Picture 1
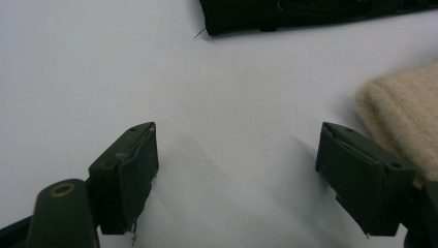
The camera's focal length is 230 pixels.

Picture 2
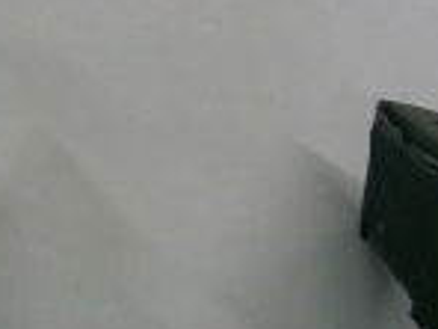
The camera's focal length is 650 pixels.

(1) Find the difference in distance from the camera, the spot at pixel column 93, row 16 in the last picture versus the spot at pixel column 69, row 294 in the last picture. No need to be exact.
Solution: 2 centimeters
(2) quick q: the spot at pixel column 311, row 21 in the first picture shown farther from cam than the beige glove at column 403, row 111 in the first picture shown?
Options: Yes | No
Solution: Yes
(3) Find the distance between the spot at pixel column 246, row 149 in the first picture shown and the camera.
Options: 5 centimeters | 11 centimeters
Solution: 11 centimeters
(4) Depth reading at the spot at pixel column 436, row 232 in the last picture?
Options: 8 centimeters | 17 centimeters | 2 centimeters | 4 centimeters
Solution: 8 centimeters
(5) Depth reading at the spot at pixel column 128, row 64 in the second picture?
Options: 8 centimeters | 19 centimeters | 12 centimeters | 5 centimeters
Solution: 12 centimeters
